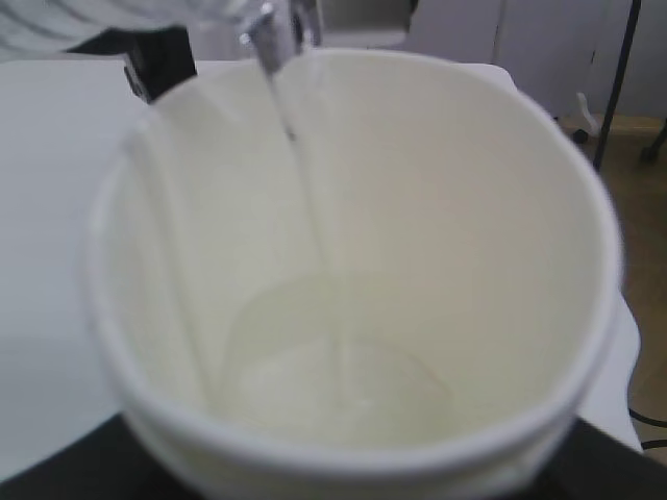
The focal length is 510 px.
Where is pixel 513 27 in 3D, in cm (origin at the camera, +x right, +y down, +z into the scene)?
(45.9, -52.6, 132.2)

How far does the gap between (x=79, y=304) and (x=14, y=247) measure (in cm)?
8.1

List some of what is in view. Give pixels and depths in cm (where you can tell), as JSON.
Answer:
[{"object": "paper cup", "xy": [344, 314]}, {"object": "wooden floor", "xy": [639, 177], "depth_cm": 148.3}]

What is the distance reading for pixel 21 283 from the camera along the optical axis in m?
0.303

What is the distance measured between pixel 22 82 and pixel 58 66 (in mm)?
51

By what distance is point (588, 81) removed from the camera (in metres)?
1.468

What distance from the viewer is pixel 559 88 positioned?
4.805 feet

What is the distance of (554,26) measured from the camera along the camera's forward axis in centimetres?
134.1

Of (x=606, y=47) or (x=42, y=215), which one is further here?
(x=606, y=47)

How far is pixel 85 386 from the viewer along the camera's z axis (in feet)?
0.806

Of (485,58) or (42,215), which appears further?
(485,58)

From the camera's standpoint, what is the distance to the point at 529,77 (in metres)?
1.425

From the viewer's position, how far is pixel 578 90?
1.482 m

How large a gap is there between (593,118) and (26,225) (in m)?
1.583

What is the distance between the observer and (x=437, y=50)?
4.345 ft

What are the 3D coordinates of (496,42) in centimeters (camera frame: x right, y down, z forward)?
(42.3, -49.5, 134.0)

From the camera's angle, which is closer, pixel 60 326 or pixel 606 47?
pixel 60 326

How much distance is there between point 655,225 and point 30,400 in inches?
56.83
